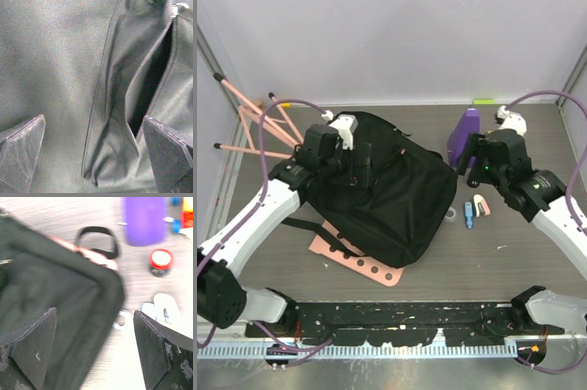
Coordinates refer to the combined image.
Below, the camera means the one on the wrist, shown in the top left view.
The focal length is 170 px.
- How far must the fingertips go to be at the half-open zip at (153, 80) in centimetres? Round it. Just the number.
= 9
